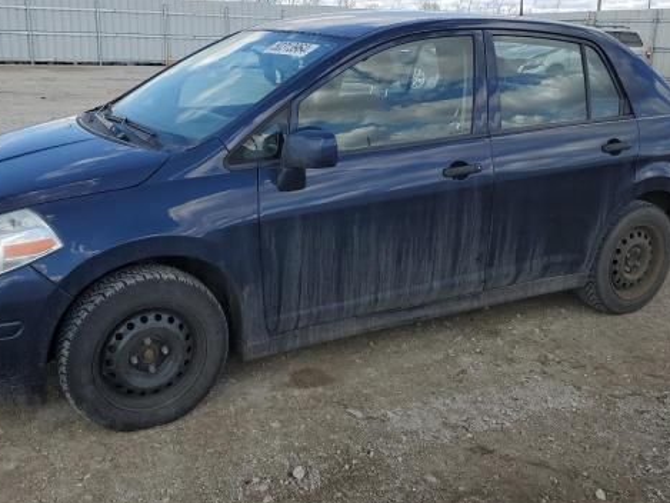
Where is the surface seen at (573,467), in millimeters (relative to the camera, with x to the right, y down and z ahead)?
(963, 874, 2976)

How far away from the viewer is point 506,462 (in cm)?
299

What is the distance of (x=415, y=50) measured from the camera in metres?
3.51

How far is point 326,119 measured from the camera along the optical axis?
10.6 ft

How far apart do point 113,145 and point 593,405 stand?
255 cm

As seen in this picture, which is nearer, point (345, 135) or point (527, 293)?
point (345, 135)

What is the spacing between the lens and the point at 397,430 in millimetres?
3172

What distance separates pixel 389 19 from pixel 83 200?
1868mm

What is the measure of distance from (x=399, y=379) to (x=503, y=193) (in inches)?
42.7

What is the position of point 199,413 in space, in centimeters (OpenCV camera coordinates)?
(-61, 73, 320)

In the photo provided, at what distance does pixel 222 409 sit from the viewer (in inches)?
128

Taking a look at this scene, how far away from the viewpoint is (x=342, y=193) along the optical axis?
3.22 meters

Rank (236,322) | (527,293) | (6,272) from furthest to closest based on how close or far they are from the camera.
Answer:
(527,293) → (236,322) → (6,272)

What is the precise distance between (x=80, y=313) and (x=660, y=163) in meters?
3.37

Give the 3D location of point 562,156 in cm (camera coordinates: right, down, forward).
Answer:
(121, -51, 387)

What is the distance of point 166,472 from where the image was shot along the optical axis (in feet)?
9.17

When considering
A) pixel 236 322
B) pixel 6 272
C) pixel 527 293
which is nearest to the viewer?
pixel 6 272

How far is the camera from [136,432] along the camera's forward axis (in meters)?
3.03

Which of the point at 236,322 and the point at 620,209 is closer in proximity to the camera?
the point at 236,322

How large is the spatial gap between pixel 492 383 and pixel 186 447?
156cm

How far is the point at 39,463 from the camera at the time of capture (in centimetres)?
280

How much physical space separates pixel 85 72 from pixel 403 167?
25122 mm

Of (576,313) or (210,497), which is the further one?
(576,313)
